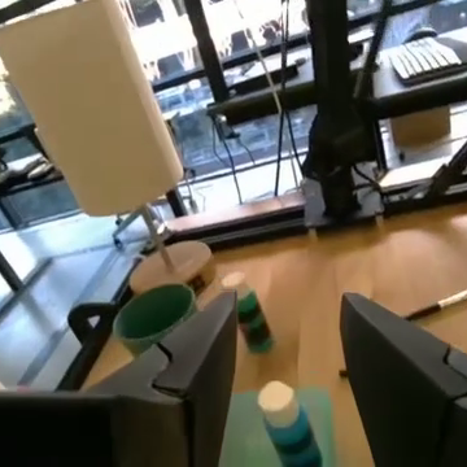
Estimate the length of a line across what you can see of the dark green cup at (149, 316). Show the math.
True span ≈ 8.3 cm
Endpoints: (121, 339), (187, 286)
Span in the image = √((187 − 121)² + (339 − 286)²) = 85 px
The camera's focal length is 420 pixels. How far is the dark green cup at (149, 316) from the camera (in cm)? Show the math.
Depth = focal length × true span / span in the image = 420 × 8.3 / 85 = 41.0 cm
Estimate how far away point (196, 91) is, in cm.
326.9
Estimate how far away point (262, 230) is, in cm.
73.1
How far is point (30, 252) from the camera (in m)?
3.51
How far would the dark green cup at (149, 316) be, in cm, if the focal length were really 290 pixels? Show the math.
Depth = focal length × true span / span in the image = 290 × 8.3 / 85 = 28.3 cm
